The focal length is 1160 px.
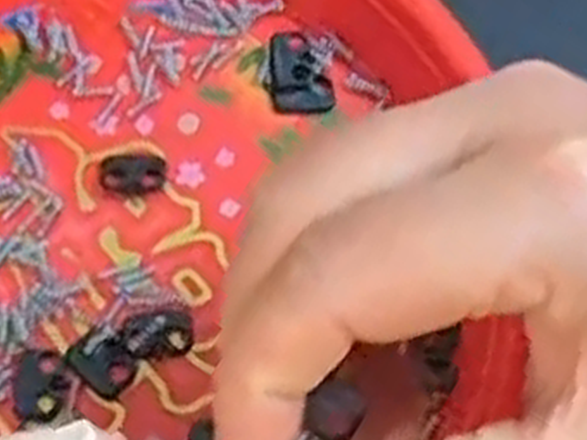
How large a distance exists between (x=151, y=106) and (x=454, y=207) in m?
0.160

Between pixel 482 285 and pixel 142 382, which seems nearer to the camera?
pixel 482 285

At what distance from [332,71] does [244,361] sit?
0.499ft

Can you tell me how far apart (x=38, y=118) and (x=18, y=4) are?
0.039 meters

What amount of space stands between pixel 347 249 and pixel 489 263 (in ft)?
0.074

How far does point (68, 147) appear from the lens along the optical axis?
12.59 inches

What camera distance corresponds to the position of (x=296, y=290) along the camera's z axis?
18.9cm

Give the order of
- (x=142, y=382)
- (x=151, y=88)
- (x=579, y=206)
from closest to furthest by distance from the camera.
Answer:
(x=579, y=206) → (x=142, y=382) → (x=151, y=88)

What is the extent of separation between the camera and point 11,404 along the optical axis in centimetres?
29.1

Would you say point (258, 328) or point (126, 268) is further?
point (126, 268)

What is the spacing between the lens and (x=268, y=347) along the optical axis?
0.192 meters

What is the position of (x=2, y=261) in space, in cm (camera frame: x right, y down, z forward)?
(-7.7, 1.1, 30.6)

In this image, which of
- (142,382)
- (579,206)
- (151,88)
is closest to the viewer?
(579,206)

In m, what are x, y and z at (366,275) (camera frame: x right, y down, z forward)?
(0.012, 0.009, 0.185)

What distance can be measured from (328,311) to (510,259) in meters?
0.030

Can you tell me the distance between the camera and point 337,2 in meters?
0.328

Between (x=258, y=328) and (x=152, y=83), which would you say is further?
(x=152, y=83)

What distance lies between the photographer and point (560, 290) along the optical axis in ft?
0.600

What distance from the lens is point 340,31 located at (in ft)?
1.095

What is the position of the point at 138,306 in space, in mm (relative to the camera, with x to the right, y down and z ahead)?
(-40, 22, 302)

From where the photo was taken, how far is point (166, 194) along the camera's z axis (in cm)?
31.5

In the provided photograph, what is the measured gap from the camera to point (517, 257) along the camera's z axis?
18.1 cm

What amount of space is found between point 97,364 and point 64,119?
72 millimetres
